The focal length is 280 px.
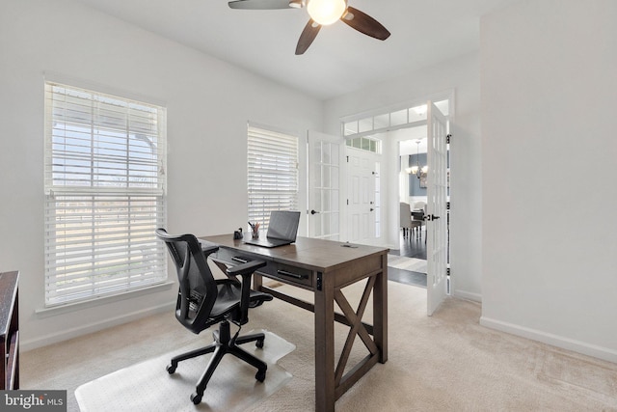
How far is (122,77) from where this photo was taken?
8.18ft

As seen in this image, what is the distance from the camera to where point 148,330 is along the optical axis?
2375 millimetres

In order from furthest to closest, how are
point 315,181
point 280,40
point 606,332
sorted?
point 315,181, point 280,40, point 606,332

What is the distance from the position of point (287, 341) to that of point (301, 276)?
0.92 metres

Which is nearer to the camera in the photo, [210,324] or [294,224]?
[210,324]

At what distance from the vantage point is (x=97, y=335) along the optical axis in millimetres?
2299

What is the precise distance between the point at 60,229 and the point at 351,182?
3.87m

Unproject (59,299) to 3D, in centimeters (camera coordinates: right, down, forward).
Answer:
(-199, 75, 221)

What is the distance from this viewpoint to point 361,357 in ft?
6.38

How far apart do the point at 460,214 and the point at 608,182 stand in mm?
1269

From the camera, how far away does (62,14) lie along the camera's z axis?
7.20 feet

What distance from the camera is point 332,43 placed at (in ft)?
9.45

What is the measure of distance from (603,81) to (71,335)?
14.5 feet

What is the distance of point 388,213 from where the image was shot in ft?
19.4

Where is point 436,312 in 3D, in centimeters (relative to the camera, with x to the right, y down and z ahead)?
(127, 105, 275)

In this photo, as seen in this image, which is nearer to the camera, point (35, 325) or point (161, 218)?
point (35, 325)

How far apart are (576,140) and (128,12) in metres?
3.69

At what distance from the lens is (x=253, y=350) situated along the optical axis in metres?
2.04

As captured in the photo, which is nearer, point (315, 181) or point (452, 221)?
point (452, 221)

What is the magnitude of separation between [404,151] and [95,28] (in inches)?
328

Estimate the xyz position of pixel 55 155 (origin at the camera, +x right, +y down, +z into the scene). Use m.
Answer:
(-1.99, -0.40, 2.19)

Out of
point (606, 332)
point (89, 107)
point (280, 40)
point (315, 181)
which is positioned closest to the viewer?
point (606, 332)

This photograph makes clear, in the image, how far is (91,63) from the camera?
2328 mm
